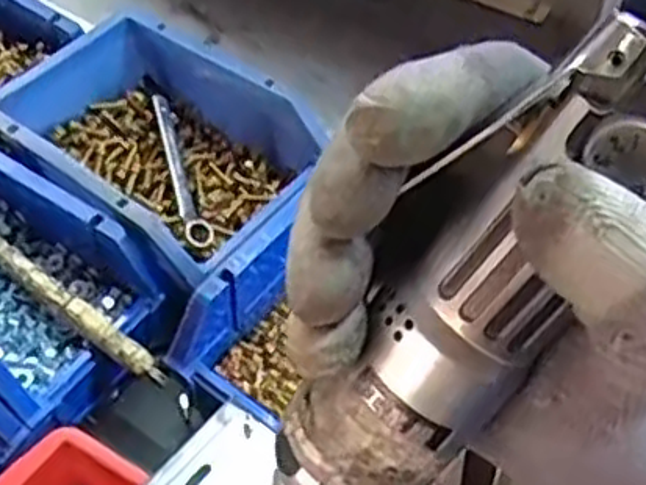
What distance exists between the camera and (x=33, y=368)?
0.462 m

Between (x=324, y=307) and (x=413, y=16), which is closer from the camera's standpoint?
(x=324, y=307)

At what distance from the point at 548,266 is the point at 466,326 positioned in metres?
0.032

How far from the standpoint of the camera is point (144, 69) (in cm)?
58.4

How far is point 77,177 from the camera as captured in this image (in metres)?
0.478

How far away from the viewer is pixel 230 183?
21.41 inches

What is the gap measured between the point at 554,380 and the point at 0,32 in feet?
1.707

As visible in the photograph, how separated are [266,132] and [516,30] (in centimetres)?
23.4

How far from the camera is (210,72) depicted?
550mm

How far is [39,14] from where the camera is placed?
1.919 feet

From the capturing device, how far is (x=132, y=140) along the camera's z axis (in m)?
0.566

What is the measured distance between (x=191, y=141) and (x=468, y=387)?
0.386m

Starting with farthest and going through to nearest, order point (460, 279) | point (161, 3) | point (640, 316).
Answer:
point (161, 3)
point (460, 279)
point (640, 316)

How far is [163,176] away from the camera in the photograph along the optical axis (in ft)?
1.804

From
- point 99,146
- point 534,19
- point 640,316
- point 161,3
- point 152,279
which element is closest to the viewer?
point 640,316

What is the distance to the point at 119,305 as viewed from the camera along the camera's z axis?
1.591ft

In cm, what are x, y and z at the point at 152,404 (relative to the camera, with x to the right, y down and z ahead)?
(-8.8, 8.4, 47.8)

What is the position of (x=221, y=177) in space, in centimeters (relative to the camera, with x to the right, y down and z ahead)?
(-6.1, -3.9, 54.7)

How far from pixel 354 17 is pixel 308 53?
46mm

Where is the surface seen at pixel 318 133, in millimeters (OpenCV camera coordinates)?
(-3, -62, 518)

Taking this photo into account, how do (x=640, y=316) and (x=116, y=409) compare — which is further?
(x=116, y=409)

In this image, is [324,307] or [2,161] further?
[2,161]

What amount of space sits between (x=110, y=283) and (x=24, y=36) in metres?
0.212
